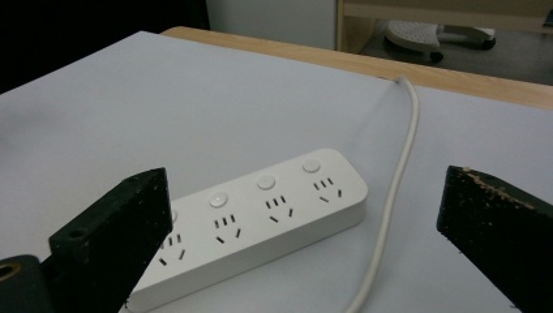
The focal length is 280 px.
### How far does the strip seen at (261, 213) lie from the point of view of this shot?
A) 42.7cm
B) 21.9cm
B

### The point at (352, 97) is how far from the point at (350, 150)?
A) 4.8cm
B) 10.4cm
B

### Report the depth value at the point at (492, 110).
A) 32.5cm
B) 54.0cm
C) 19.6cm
A

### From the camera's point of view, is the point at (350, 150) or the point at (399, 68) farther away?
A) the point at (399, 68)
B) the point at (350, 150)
A

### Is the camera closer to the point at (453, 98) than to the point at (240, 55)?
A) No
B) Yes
B

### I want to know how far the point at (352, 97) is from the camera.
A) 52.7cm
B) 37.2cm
B

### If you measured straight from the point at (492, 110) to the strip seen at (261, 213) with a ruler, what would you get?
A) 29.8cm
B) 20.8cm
A

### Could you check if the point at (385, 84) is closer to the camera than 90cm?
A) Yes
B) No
A

